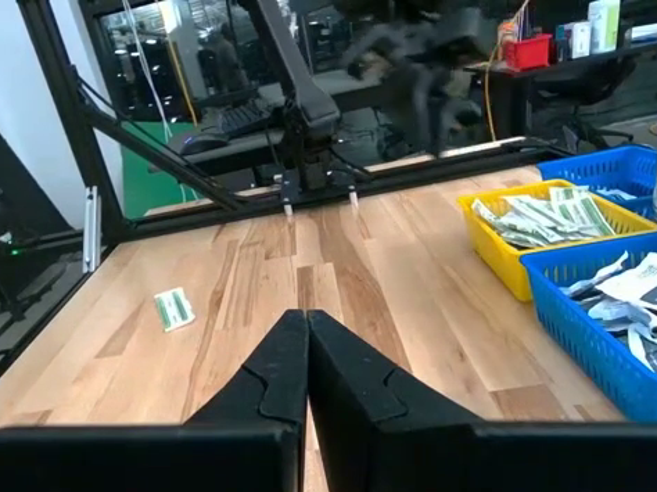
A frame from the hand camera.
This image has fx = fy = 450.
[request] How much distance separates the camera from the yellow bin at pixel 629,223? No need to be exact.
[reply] About 37 cm.
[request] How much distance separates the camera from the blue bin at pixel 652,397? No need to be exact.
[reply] About 23 cm.
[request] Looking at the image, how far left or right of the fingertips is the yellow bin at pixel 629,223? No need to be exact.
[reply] Right by 29 cm.
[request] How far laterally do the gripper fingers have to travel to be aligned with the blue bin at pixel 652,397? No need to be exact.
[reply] Right by 19 cm.
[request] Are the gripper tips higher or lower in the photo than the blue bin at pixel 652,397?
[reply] Higher.
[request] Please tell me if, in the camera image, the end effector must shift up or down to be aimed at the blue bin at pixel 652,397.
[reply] Down.
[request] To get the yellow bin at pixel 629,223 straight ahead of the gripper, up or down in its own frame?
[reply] Down.
